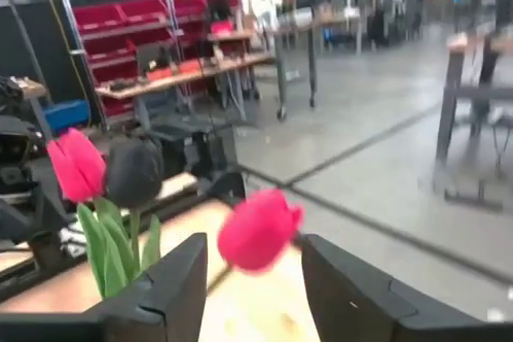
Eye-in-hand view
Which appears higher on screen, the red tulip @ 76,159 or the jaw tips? the red tulip @ 76,159
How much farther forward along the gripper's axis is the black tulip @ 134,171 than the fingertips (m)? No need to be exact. around 0.08 m
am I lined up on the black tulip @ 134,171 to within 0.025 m no
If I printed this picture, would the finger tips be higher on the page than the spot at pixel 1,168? no
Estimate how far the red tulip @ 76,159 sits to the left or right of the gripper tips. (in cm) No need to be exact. 11 cm left
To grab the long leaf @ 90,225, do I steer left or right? left
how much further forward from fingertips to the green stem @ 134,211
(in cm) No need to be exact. around 10 cm
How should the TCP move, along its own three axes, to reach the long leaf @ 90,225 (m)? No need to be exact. 0.11 m left, then 0.05 m down, then 0.12 m forward
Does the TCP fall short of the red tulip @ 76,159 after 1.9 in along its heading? yes
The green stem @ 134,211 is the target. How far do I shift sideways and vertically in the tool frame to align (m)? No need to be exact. 0.07 m left, then 0.03 m down
